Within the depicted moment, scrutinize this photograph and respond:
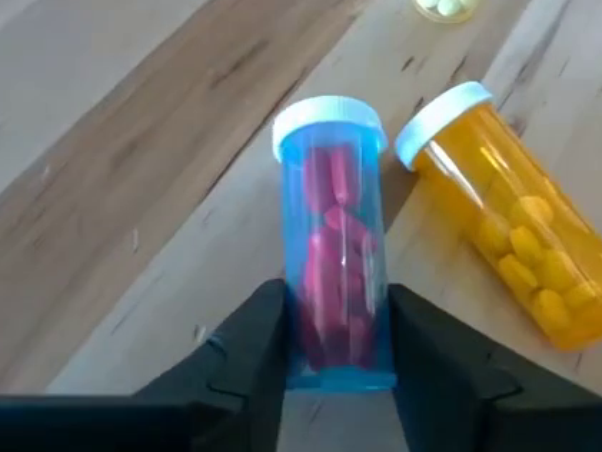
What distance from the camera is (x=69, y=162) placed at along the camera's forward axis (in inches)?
4.88

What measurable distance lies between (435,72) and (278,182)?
0.204 feet

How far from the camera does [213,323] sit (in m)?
0.110

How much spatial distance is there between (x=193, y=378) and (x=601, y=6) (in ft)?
0.592

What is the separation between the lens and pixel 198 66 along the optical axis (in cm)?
13.8

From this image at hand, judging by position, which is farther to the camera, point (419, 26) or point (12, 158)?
point (419, 26)

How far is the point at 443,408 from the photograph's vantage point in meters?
0.071

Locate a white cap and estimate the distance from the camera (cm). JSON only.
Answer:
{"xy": [328, 112], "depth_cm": 9.9}

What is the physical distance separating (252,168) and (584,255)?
0.083 m

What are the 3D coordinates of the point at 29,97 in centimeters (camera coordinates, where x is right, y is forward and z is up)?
(-7.8, 13.1, 3.7)

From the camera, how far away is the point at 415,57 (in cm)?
14.5

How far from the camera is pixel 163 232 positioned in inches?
4.63

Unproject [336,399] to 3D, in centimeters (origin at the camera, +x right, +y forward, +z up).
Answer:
(0.8, 10.4, -3.9)

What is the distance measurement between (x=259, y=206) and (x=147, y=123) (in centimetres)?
4.1

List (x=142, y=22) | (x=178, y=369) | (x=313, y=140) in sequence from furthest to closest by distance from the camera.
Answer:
(x=142, y=22)
(x=313, y=140)
(x=178, y=369)

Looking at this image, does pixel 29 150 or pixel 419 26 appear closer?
pixel 29 150

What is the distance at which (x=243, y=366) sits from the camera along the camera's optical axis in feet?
0.217

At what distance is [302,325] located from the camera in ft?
0.297
